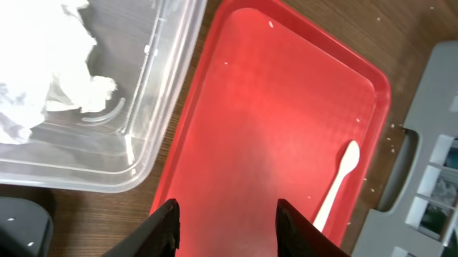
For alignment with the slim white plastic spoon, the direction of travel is right.
